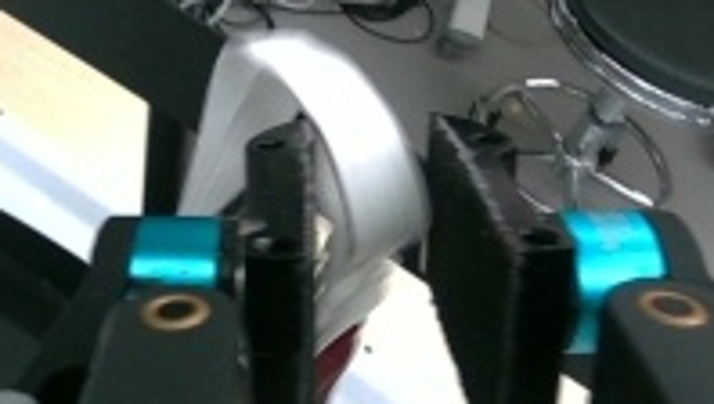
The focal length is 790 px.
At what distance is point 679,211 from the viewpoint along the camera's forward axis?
1.500 meters

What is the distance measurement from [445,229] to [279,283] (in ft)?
0.090

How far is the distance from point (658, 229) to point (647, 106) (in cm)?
96.7

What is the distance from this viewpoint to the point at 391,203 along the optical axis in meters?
0.097

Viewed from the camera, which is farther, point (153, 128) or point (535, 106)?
point (535, 106)

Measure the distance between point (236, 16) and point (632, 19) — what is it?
753 millimetres

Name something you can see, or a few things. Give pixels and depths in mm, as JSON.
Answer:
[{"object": "white strap", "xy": [337, 135], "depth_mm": 95}]

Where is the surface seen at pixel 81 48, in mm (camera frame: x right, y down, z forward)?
(-54, -30, 149)

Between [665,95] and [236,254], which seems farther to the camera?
[665,95]

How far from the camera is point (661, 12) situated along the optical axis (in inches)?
40.86

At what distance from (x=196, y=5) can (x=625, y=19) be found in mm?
783

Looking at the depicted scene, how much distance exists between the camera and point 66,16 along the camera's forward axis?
0.146 m

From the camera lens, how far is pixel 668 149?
161.5 centimetres

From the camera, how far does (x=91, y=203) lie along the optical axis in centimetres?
33.2

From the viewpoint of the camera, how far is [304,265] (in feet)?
0.253

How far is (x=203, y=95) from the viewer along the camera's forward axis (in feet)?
0.468

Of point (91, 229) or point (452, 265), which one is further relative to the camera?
point (91, 229)

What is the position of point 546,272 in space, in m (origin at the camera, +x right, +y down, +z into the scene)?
(0.017, 0.006, 0.075)
